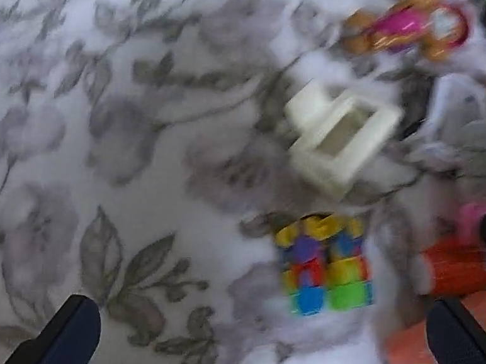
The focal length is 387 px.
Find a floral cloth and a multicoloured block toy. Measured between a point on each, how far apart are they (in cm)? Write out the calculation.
Floral cloth: at (42, 145), depth ≈ 22.4 cm
Multicoloured block toy: at (328, 265), depth ≈ 15.7 cm
Difference across the image ≈ 18.2 cm
Depth difference = 22.4 - 15.7 = 6.7 cm
Total distance = sqrt(difference across the image^2 + depth difference^2) = sqrt(18.2^2 + 6.7^2) = 19.4 cm
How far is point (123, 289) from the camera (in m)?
0.19
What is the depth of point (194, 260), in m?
0.19
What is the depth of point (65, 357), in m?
0.08
